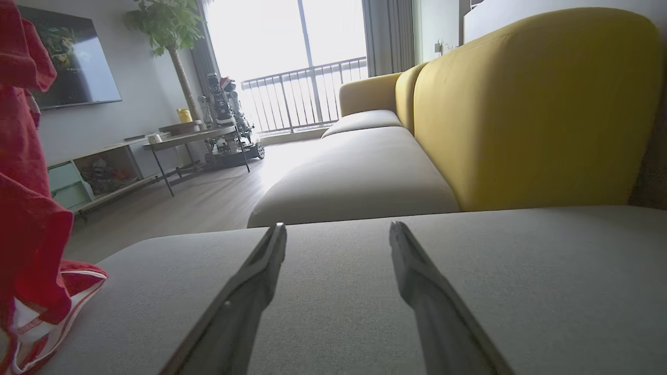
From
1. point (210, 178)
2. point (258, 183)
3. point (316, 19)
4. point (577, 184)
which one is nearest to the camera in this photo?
point (577, 184)

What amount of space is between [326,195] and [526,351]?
0.52 metres

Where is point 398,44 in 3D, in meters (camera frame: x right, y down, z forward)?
(0.708, -1.549, 2.777)

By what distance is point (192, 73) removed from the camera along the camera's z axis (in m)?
3.09

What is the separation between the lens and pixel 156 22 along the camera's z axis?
97.56 inches

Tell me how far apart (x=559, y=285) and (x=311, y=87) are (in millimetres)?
3328

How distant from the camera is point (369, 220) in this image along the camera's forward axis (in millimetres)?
462

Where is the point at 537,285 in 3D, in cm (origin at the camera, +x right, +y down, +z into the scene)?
(21.2, 10.2, 26.2)

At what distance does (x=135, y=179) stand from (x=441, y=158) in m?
2.42

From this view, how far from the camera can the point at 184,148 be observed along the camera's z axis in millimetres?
2700

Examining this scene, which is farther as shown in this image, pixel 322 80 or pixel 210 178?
pixel 322 80

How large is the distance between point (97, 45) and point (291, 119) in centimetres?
200.7

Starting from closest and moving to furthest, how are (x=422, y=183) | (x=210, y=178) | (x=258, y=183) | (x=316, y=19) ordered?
1. (x=422, y=183)
2. (x=258, y=183)
3. (x=210, y=178)
4. (x=316, y=19)

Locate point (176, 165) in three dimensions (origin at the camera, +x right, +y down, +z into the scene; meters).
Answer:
(-1.572, -0.218, 2.565)

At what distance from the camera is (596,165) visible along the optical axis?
0.43 metres

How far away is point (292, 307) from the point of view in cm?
28.6

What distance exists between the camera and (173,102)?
2857 millimetres

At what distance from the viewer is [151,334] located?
0.936 feet

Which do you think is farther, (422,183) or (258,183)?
(258,183)

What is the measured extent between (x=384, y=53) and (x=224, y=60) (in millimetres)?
2023

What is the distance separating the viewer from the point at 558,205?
0.47 m

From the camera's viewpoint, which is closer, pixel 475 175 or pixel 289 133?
pixel 475 175

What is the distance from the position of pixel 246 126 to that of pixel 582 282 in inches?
110.53
